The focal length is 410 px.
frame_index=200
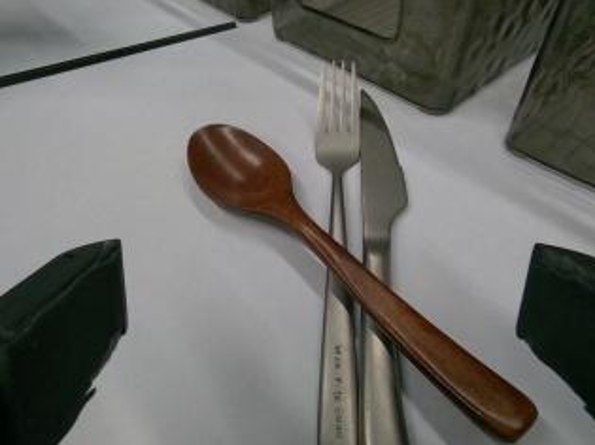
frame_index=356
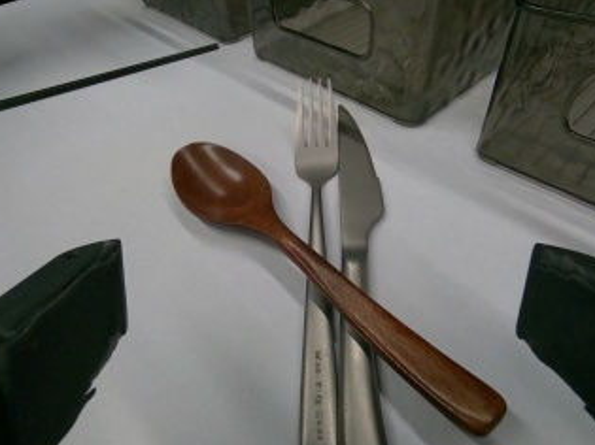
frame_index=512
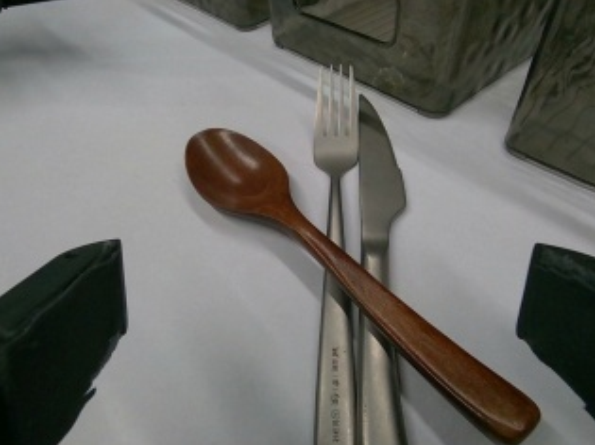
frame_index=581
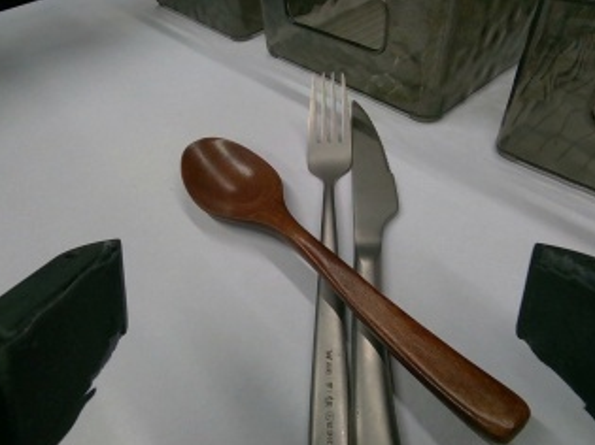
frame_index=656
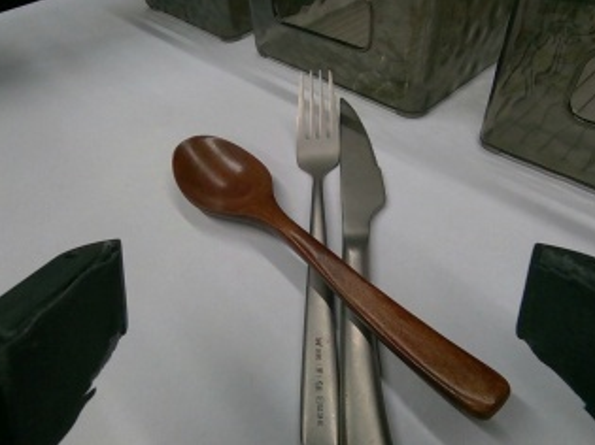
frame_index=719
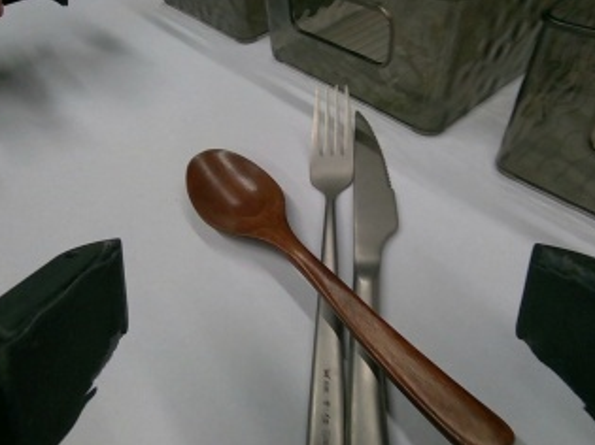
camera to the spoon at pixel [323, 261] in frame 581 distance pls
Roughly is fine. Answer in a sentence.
As far as I can tell, the spoon at pixel [323, 261] in frame 581 is 156 millimeters from the camera.
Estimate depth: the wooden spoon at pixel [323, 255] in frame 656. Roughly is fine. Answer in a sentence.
From the lens, the wooden spoon at pixel [323, 255] in frame 656 is about 158 millimeters away.
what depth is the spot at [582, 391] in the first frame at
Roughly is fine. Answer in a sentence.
The spot at [582, 391] in the first frame appears at a camera distance of 78 millimeters.
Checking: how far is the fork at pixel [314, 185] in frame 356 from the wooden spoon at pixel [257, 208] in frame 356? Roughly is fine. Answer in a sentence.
Measured in 3D, the distance from the fork at pixel [314, 185] in frame 356 to the wooden spoon at pixel [257, 208] in frame 356 is 38 millimeters.
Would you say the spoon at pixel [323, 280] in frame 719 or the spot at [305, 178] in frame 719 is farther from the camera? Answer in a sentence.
Of the spoon at pixel [323, 280] in frame 719 and the spot at [305, 178] in frame 719, the more remote from the camera is the spot at [305, 178] in frame 719.
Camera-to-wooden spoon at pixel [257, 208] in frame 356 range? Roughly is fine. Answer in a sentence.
Measured from the camera, the wooden spoon at pixel [257, 208] in frame 356 is 185 millimeters away.
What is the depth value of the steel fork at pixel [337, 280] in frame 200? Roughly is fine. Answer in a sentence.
The steel fork at pixel [337, 280] in frame 200 sits 160 millimeters from the camera.
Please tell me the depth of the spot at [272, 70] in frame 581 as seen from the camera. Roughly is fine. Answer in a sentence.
Relative to the camera, the spot at [272, 70] in frame 581 sits at a depth of 290 millimeters.
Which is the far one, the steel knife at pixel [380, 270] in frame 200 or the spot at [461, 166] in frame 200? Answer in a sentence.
Of the steel knife at pixel [380, 270] in frame 200 and the spot at [461, 166] in frame 200, the more distant from the viewpoint is the spot at [461, 166] in frame 200.
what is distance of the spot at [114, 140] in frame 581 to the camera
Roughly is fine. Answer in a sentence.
From the lens, the spot at [114, 140] in frame 581 is about 253 millimeters away.
